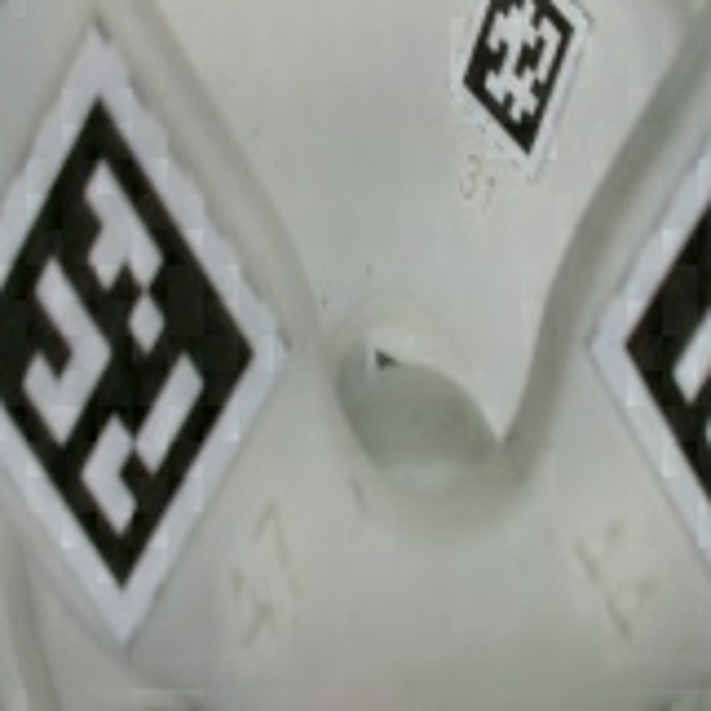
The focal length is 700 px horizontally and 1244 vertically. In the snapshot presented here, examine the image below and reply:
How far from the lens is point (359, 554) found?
61 millimetres

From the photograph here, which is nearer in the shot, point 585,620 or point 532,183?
point 585,620

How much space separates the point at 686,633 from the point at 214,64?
135mm

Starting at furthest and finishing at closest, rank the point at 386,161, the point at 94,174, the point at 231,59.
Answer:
1. the point at 231,59
2. the point at 386,161
3. the point at 94,174

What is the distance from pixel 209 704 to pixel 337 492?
0.02 metres

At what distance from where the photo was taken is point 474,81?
0.557ft

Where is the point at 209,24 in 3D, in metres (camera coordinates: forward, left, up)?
(0.168, 0.034, 0.044)

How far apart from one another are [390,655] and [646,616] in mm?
23

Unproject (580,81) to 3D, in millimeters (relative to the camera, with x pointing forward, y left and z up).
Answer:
(169, -55, 38)

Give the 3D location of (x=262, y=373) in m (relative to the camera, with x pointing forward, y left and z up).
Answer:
(0.058, 0.008, -0.001)

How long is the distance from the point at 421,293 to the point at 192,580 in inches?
3.48

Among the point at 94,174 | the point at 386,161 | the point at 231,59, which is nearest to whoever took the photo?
the point at 94,174

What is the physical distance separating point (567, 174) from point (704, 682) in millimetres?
120

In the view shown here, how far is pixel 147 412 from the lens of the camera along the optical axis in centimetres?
5.8

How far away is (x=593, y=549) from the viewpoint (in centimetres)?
6.0

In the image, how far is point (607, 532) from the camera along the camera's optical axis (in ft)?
0.20

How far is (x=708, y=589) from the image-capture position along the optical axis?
60 millimetres

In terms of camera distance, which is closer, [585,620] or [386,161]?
[585,620]

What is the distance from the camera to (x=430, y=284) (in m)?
0.14

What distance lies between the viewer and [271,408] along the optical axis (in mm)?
59

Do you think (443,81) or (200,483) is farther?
(443,81)

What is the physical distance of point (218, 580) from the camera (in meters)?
0.06

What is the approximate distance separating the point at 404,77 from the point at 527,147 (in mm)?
32
